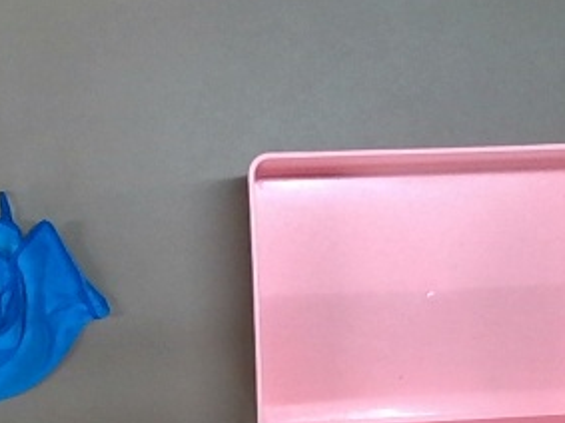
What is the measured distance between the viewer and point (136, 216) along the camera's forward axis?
0.636 metres

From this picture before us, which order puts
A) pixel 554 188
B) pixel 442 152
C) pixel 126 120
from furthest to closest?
pixel 554 188
pixel 126 120
pixel 442 152

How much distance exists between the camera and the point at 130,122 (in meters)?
0.634

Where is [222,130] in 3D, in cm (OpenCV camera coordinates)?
(-5.0, -6.5, 64.1)

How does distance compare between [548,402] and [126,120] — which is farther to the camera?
[548,402]

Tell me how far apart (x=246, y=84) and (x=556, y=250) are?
296 mm

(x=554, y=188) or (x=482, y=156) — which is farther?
(x=554, y=188)

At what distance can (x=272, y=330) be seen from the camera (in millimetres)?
652

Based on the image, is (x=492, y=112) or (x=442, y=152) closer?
(x=442, y=152)

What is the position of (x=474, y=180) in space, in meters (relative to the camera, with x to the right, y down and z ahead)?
(0.158, -0.024, 0.666)

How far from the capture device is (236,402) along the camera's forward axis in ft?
2.123

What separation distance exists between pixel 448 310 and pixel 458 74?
0.194 metres

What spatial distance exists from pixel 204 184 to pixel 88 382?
19.4cm

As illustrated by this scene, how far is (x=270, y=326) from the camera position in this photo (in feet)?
2.139

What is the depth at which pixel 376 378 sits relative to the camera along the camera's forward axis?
0.662m

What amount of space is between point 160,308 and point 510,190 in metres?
0.309

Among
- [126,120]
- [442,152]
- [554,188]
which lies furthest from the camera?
[554,188]

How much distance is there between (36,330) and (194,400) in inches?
5.71

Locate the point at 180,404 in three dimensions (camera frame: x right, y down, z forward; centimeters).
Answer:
(-8.7, 16.4, 64.3)

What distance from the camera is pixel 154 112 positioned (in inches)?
25.00

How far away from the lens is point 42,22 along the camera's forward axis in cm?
62.4

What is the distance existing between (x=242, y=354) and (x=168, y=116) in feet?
0.675

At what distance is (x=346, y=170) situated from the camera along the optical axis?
25.11 inches
